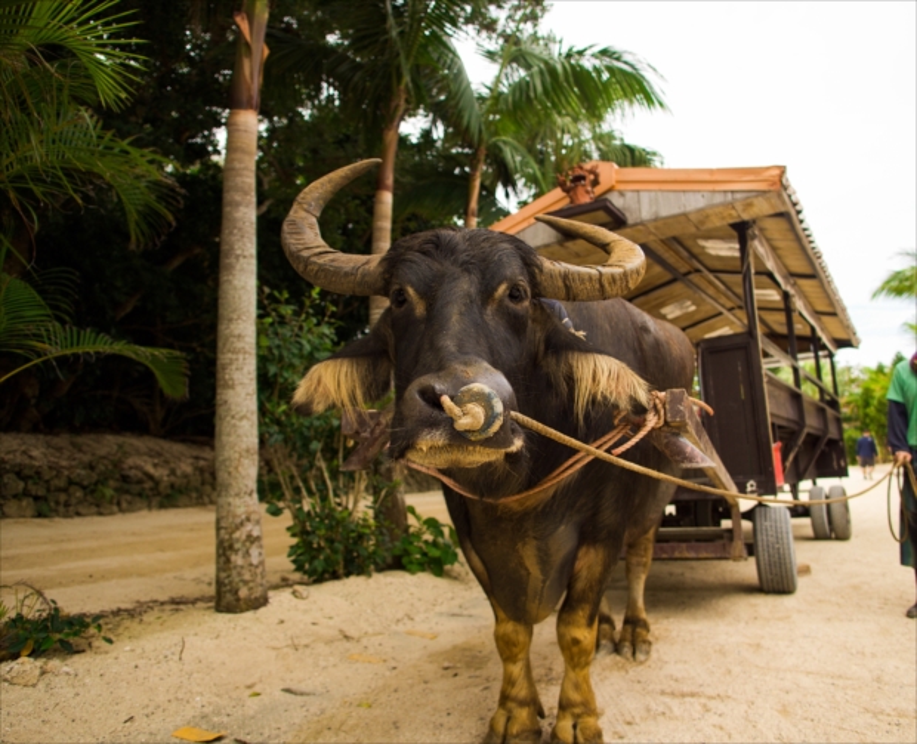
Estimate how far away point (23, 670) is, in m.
3.217
